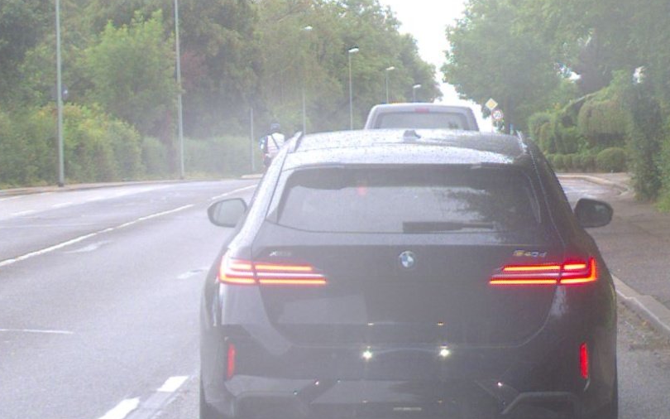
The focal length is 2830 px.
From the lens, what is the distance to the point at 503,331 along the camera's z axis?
11.7 metres

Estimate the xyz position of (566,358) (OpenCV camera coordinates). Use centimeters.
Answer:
(95, 61, 1168)

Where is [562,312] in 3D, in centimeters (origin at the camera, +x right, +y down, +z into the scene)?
(94, 42, 1165)

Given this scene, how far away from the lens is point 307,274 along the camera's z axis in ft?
38.1

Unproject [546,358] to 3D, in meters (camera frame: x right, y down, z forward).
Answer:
(0.88, 0.61, 11.72)

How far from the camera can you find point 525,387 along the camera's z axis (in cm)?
1170

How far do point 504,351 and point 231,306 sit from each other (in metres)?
1.14

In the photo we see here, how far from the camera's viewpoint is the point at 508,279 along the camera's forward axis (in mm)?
11681

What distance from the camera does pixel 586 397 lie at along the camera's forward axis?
11703mm

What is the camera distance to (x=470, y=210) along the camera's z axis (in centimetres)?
1169

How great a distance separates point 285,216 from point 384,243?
17.0 inches

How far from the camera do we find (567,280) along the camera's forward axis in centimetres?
1164

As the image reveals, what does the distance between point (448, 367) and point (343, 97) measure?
1.19 m

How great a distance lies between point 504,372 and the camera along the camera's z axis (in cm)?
1161

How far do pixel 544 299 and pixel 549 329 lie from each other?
160 mm

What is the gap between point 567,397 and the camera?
1169 centimetres
